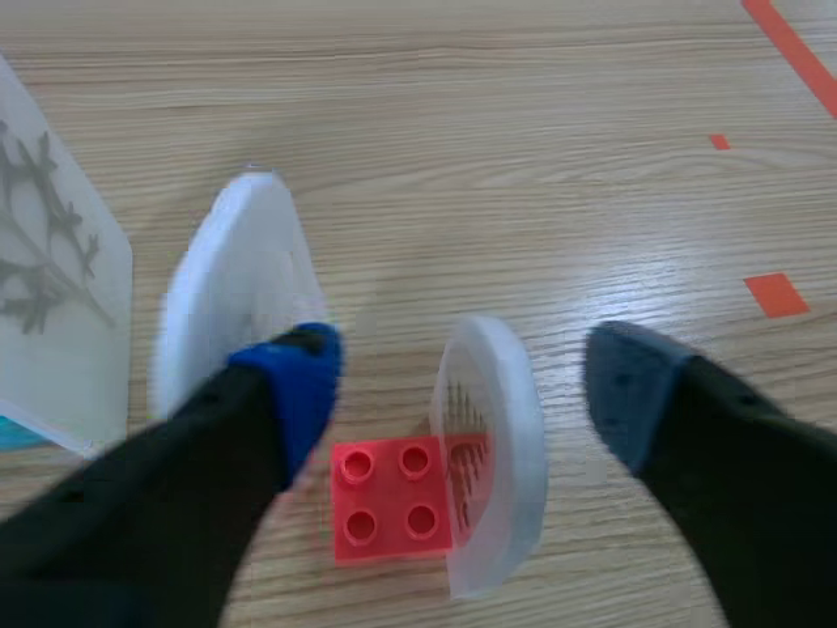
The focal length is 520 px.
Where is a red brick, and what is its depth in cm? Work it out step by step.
Position in the image: (385, 504)
Edge pixels: (383, 440), (393, 557)
Size in the image = √((393 - 383)² + (557 - 440)²) = 117 px
Real size ≈ 3.0 cm
Depth = focal length × real size / size in the image = 520 × 3.0 / 117 = 13.3 cm
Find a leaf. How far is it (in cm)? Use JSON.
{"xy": [54, 281], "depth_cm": 13.2}
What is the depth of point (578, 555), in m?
0.154
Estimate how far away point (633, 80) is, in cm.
27.1
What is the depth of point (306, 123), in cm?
23.7
